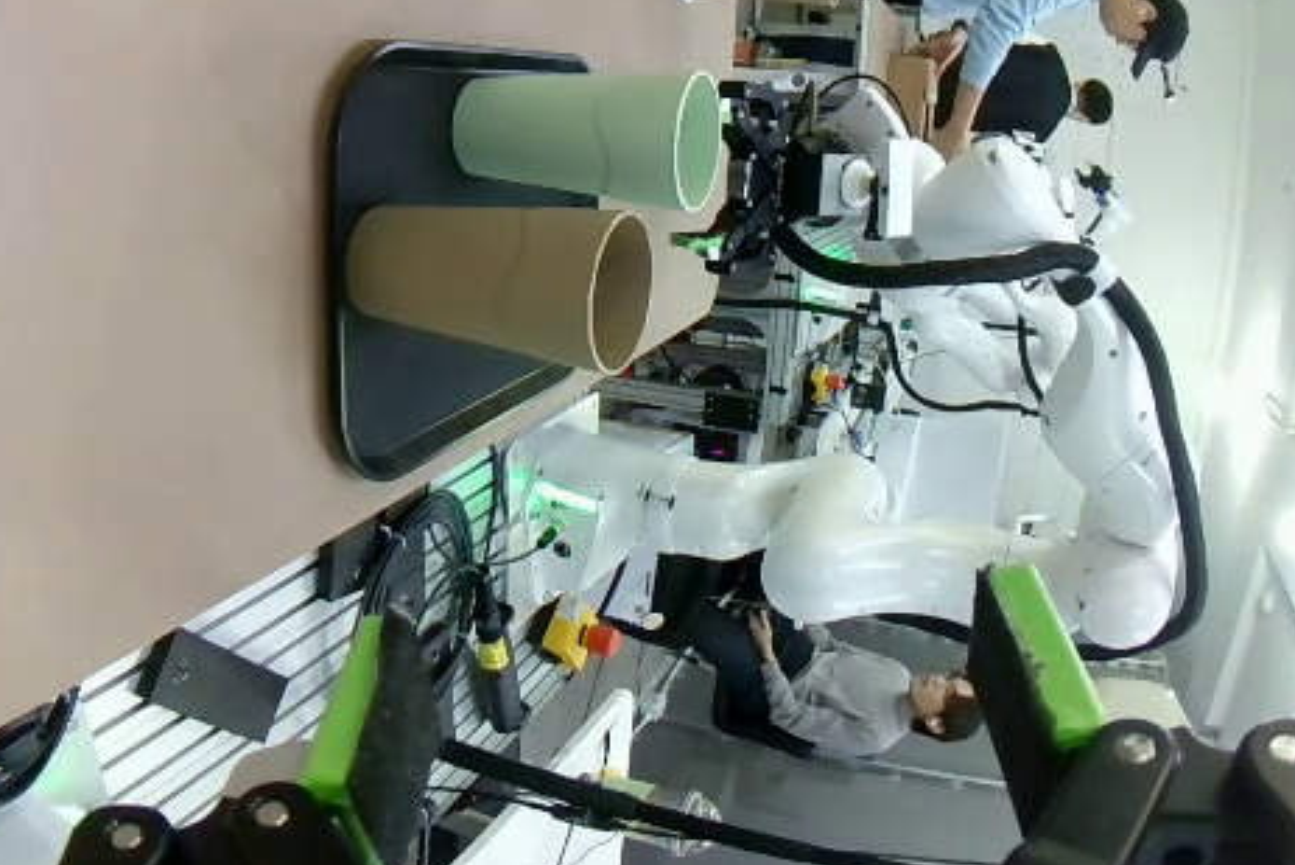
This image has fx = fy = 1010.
- What's the as-the-crow-flies distance from the black tray at (412, 390) to the tan cup at (535, 284)?
A. 34.5 cm
B. 17.9 cm
C. 9.3 cm
- B. 17.9 cm
- To pick up the tan cup at (535, 284), how wide is it across?
A. 3.4 cm
B. 15.7 cm
C. 7.3 cm
- C. 7.3 cm
- Which of the green cup at (627, 138) and the tan cup at (535, 284) is at the front, depth-wise?
A. the tan cup
B. the green cup
- A. the tan cup
- Please estimate the real-world length of the tan cup at (535, 284), taking its longest visible dimension.
A. 17.2 cm
B. 11.4 cm
- A. 17.2 cm
